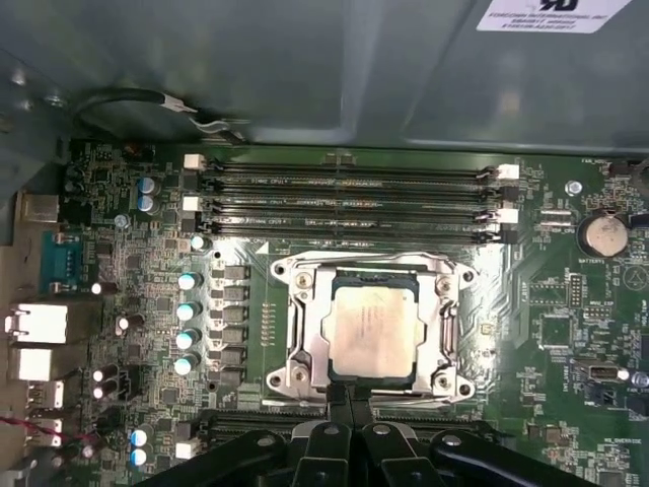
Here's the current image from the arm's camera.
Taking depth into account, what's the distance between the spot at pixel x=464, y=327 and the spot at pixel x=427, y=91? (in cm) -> 11.7 centimeters
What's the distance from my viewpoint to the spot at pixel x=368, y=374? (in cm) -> 19.3 centimeters
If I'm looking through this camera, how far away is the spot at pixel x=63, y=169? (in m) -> 0.204 meters
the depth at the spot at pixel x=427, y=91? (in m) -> 0.140 meters
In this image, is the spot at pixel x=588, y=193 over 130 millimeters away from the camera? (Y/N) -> Y
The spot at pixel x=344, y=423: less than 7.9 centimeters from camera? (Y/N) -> N
